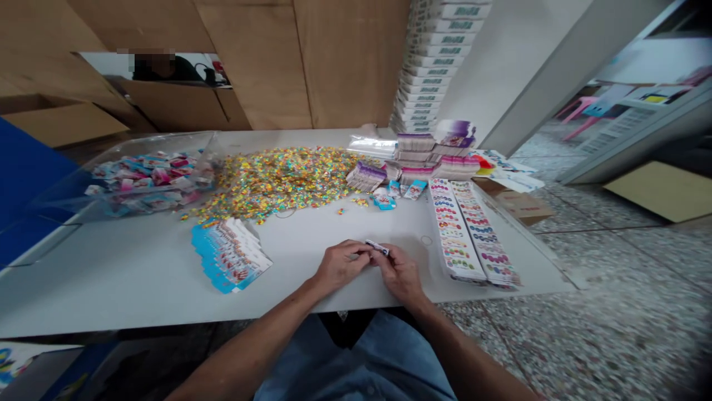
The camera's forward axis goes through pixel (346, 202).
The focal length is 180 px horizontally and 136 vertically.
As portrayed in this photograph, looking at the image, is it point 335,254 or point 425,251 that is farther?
point 425,251

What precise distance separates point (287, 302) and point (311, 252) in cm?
15.3

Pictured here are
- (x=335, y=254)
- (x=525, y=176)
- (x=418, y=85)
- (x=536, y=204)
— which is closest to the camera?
(x=335, y=254)

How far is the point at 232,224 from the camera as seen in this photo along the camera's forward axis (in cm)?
47.9

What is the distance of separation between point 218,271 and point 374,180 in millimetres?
498

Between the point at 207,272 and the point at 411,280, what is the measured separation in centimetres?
42.3

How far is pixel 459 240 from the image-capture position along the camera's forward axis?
0.403 meters

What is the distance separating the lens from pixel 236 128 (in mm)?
1065

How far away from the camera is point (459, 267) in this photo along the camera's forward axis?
354 mm

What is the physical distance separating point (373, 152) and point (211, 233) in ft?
2.345

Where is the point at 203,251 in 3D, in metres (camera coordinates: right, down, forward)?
(-0.338, 0.153, 0.418)

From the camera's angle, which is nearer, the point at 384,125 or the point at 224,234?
the point at 224,234

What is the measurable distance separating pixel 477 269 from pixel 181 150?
1080mm

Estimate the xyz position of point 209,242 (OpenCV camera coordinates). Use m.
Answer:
(-0.336, 0.128, 0.435)

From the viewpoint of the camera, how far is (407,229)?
1.600ft

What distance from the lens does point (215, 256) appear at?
1.348ft

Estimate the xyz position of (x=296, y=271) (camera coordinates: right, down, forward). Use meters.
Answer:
(-0.111, 0.207, 0.400)

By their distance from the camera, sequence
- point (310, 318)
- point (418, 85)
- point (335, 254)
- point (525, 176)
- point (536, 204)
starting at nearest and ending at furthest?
1. point (335, 254)
2. point (310, 318)
3. point (418, 85)
4. point (525, 176)
5. point (536, 204)

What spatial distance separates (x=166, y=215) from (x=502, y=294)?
912 millimetres

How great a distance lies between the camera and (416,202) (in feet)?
1.855

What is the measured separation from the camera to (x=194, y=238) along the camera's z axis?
447 millimetres

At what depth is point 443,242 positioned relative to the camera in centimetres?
39.8

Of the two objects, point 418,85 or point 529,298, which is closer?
point 418,85
